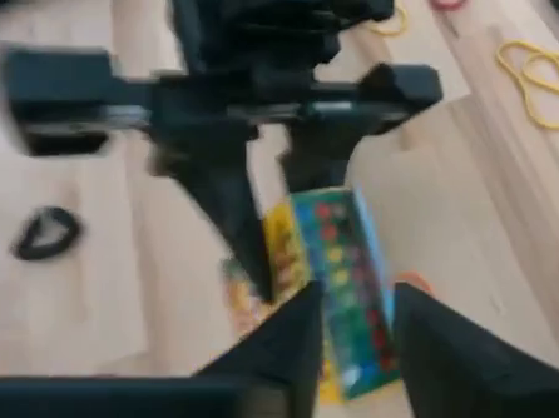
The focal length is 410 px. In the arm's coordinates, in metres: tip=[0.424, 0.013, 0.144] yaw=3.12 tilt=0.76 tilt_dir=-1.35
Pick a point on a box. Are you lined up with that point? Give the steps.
Box: at (332, 282)
Going straight down, the gripper lands at: (377, 313)
Error right in the image ≈ -0.014 m
Error up in the image ≈ 0.010 m
Image right, in the arm's axes = (cos(yaw), sin(yaw)) = (cos(3.12), sin(3.12)) = (-1.000, 0.022)
Image up, in the arm's axes = (-sin(yaw), cos(yaw)) = (-0.022, -1.000)
Move = error right × image right + error up × image up = -0.014 × (-1.000, 0.022) + 0.010 × (-0.022, -1.000) = (0.014, -0.010) m
Goal = tip + move = (0.424, 0.013) + (0.014, -0.010) = (0.438, 0.003) m
Distance to move = √(0.014² + (-0.010)²) = 0.017 m
Lined up (within 0.02 m)? 0.017 < 0.02, so yes
